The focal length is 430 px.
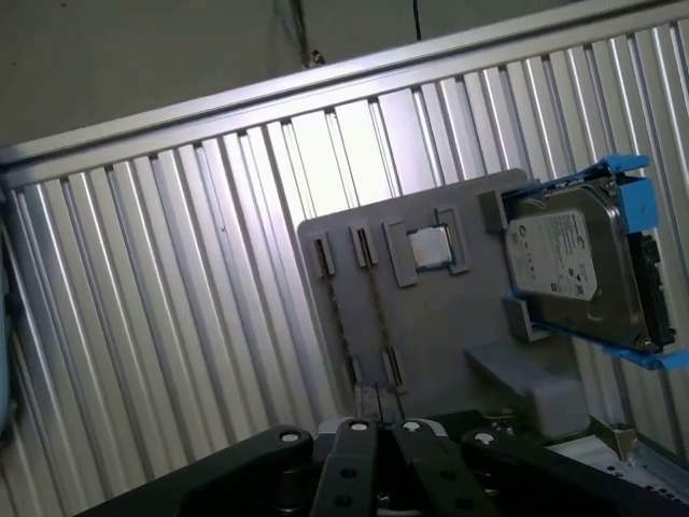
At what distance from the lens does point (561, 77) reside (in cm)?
37.6

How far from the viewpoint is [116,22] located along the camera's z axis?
962 millimetres

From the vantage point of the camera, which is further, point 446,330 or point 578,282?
point 446,330

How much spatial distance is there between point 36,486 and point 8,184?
266 mm

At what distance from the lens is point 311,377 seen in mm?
378

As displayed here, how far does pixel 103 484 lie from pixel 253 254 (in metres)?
0.245

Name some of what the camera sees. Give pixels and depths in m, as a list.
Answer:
- hard drive [565, 268]: 0.283 m
- processor [431, 248]: 0.362 m

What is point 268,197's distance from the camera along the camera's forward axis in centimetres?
37.2

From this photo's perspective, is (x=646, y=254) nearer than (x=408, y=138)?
Yes

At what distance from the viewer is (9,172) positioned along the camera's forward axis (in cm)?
36.3

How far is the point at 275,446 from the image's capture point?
9.9 cm

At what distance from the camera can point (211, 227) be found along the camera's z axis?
14.61 inches

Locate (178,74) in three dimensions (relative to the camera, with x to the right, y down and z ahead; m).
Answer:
(-0.385, -0.434, 0.972)

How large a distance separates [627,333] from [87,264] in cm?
40.9

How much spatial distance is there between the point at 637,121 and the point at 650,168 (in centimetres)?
4.4

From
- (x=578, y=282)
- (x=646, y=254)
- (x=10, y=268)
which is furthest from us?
(x=10, y=268)

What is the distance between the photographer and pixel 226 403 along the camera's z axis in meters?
0.376

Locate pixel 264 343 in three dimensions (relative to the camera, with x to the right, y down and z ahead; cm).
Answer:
(-7.2, 7.0, 37.6)
